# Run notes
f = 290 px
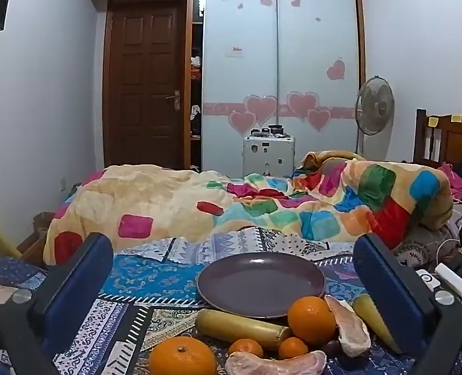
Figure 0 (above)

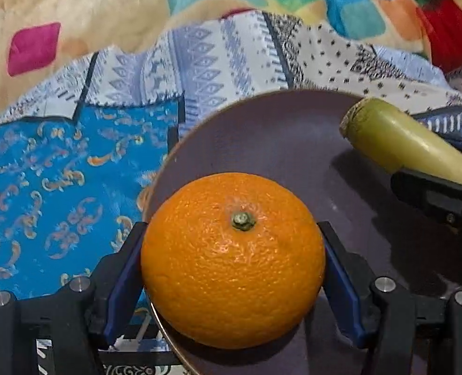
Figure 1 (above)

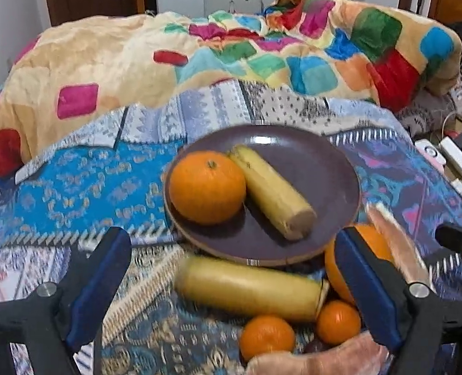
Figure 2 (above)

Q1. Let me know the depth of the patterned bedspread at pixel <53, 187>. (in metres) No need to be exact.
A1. 0.3

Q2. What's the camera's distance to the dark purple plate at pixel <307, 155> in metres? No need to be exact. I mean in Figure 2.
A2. 0.3

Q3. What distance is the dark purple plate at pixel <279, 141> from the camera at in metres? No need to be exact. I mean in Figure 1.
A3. 0.2

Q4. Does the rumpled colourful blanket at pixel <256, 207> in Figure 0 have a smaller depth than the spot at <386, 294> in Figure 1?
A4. no

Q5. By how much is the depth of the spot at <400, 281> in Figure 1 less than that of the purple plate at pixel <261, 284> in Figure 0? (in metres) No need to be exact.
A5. 0.3

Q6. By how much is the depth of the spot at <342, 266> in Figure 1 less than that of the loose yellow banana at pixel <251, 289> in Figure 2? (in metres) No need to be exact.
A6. 0.1

